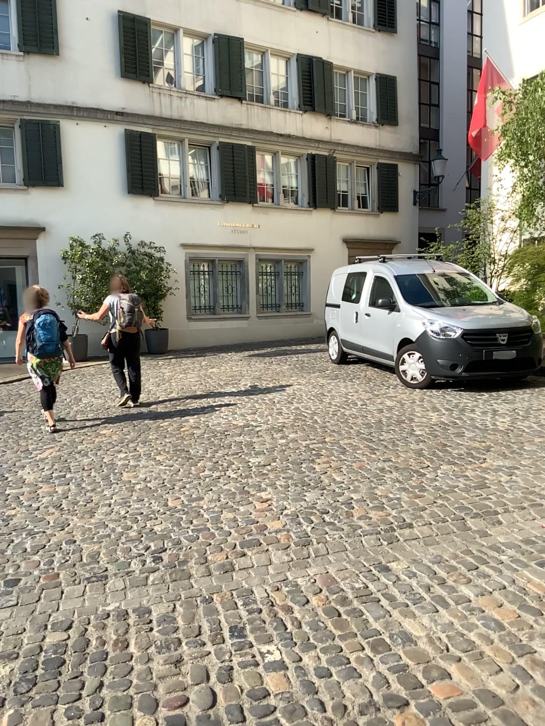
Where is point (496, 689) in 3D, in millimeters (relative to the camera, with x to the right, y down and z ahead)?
(789, 1162, 2141)

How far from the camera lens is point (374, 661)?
7.68 ft

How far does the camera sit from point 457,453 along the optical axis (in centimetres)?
493

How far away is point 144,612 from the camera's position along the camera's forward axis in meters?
2.82

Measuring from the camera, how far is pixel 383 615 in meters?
2.66

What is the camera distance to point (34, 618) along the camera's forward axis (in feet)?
9.27

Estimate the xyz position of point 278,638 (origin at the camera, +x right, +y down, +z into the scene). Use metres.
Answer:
(0.02, 1.16, 2.54)

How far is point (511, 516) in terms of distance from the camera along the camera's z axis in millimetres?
3715

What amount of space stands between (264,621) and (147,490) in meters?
2.03

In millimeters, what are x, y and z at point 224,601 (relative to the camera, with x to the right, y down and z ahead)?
(-235, 1145, 2881)

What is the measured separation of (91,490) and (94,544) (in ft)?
3.28

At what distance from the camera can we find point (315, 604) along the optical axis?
2791 millimetres

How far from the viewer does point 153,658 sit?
2453 millimetres

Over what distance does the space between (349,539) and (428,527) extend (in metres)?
0.50

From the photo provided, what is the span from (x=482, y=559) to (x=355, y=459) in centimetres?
181

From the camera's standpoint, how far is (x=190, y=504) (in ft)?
13.6
